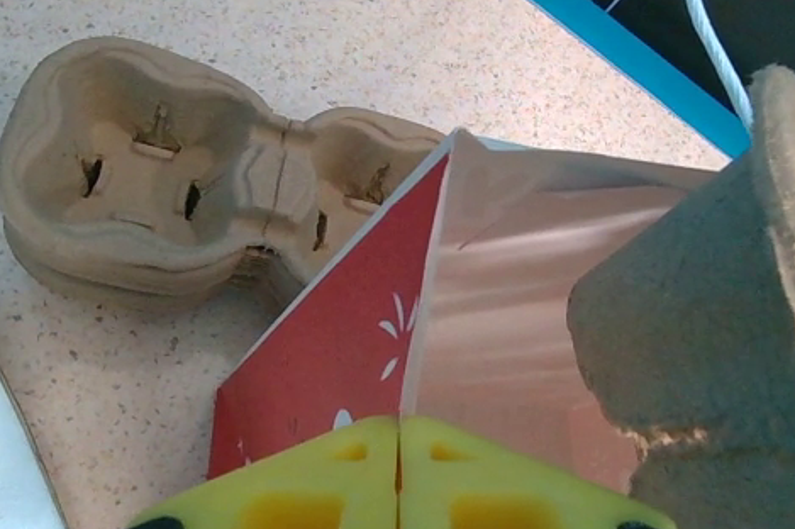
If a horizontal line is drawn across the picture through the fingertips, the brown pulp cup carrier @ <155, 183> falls above it.
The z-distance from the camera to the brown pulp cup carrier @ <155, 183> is 311 mm.
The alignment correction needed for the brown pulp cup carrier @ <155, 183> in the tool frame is 116 mm to the left and 58 mm down.
